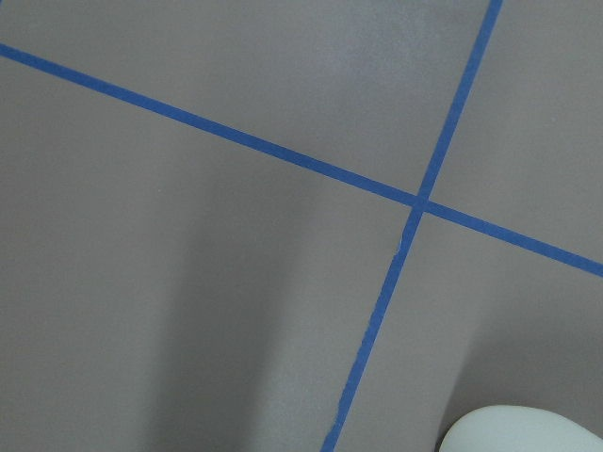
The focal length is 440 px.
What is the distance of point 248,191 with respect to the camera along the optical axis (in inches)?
14.43

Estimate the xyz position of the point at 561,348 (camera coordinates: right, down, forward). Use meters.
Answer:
(0.213, 0.103, 0.358)

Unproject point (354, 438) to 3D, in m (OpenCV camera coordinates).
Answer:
(0.043, 0.178, 0.363)

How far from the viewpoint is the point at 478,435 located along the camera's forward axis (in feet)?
1.08

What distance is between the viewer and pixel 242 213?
366mm

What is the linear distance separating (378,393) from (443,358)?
61mm

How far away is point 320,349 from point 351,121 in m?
0.19

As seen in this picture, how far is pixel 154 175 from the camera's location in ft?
1.21

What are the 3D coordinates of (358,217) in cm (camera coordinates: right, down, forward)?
(4.7, -0.6, 36.4)

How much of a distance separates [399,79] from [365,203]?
0.353 ft

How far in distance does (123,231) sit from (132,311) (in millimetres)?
68

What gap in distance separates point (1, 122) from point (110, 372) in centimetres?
23.4

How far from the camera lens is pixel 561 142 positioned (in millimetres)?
359

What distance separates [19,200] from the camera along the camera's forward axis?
0.37m

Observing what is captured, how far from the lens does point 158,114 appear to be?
0.37 m

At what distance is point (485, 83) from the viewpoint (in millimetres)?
361

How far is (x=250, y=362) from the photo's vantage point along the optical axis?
36.5 centimetres

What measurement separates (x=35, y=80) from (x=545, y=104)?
0.43m
